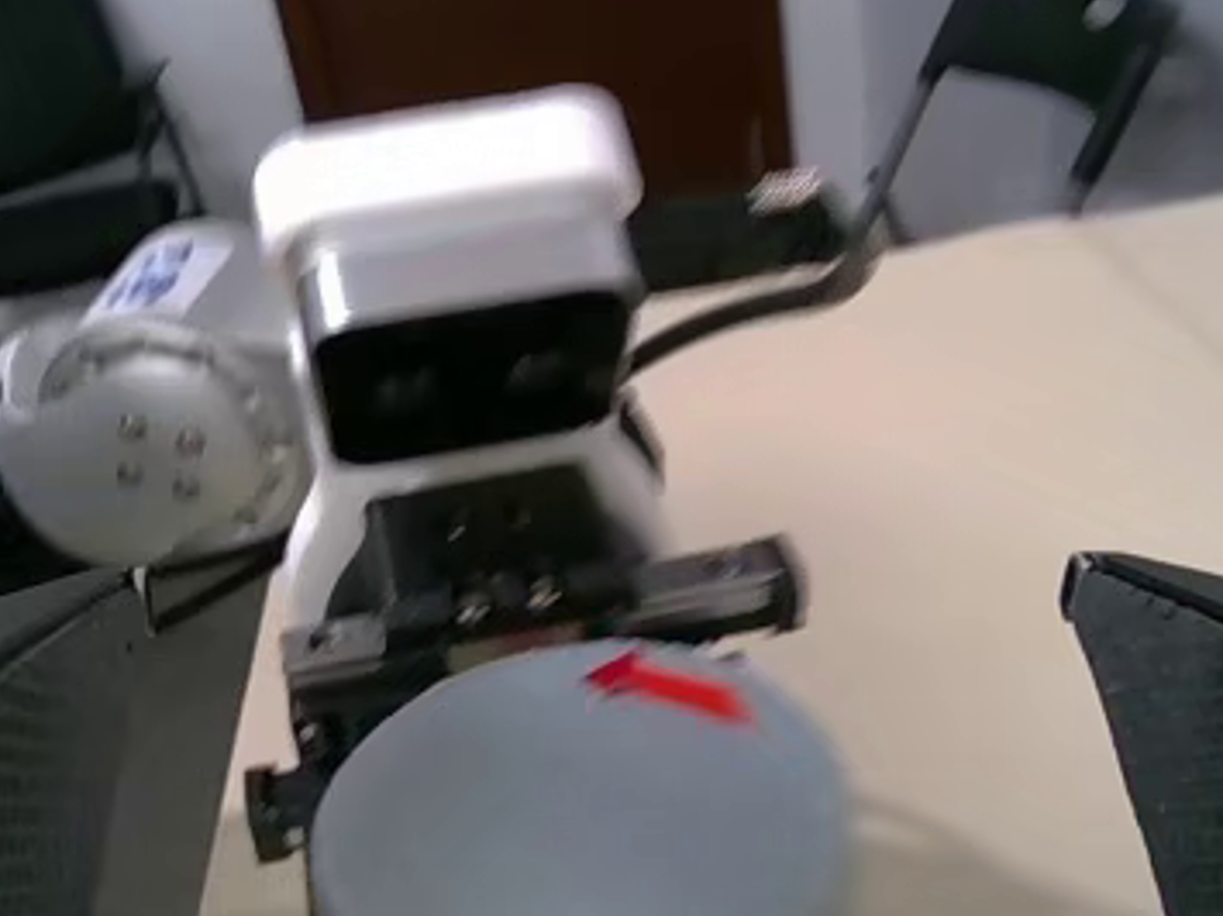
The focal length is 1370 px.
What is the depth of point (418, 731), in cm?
13.3
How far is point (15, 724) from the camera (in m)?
0.07
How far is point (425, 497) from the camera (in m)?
0.19
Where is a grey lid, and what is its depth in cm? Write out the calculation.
Location: (580, 876)
Endpoints: (319, 909), (846, 822)
Size in the image = √((846 − 319)² + (909 − 822)²) = 534 px
Physical size ≈ 4.6 cm
Depth = focal length × physical size ÷ size in the image = 1370 × 4.6 ÷ 534 = 11.8 cm
